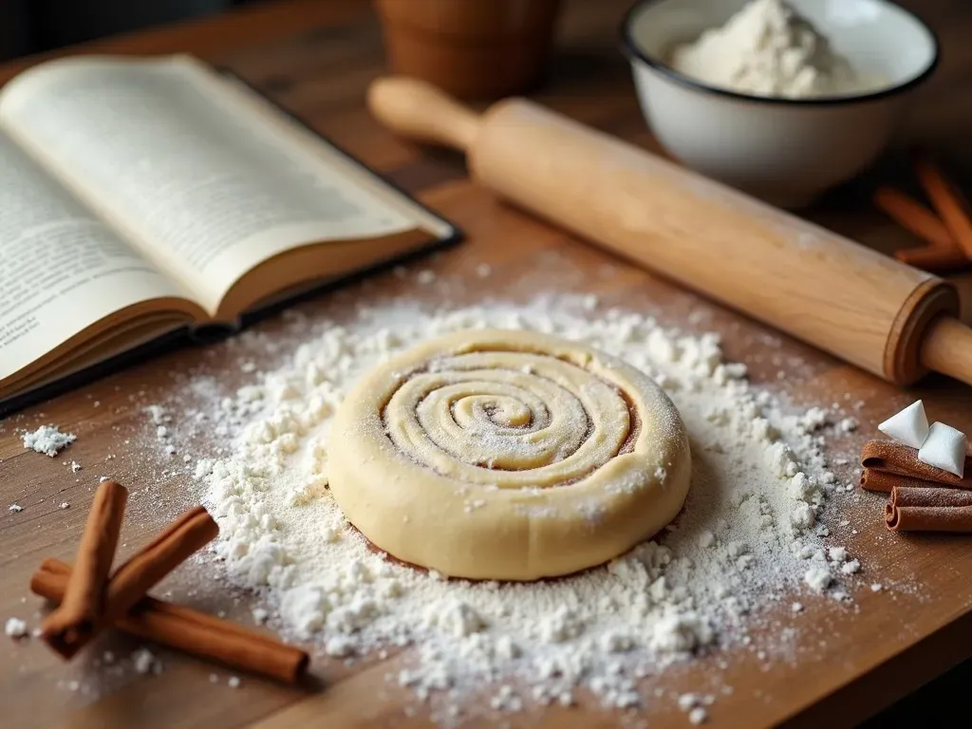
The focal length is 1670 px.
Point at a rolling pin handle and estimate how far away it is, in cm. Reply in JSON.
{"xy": [421, 112], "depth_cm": 96.2}
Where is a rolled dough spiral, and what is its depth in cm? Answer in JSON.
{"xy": [507, 455], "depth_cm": 68.7}
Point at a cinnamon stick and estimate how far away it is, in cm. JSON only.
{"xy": [190, 631], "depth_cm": 62.5}
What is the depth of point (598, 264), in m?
0.885
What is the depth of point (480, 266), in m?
0.878
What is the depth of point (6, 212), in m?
0.822
